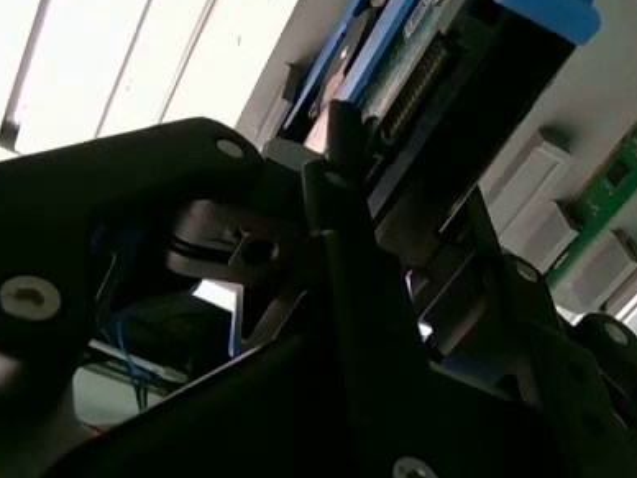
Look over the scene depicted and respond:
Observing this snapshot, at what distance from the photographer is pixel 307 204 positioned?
113mm

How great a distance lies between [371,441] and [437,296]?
0.226ft

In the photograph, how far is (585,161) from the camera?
289 millimetres

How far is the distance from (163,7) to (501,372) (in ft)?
0.737

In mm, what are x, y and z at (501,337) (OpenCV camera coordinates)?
(31, 17, 109)

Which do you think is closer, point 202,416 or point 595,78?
point 202,416

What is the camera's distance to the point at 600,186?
0.934ft

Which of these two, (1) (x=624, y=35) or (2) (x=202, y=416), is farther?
(1) (x=624, y=35)

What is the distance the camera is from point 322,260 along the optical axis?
95mm

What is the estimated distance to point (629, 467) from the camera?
8.1 centimetres

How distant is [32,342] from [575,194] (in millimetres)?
276

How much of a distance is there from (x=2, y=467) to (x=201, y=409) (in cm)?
2.0

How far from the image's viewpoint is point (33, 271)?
74 millimetres

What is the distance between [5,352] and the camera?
65mm

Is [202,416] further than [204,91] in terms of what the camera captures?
No

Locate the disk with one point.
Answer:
[439,36]

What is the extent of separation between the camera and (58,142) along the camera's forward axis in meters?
0.306

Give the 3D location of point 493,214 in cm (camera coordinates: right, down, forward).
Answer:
(8.1, -1.1, 29.7)
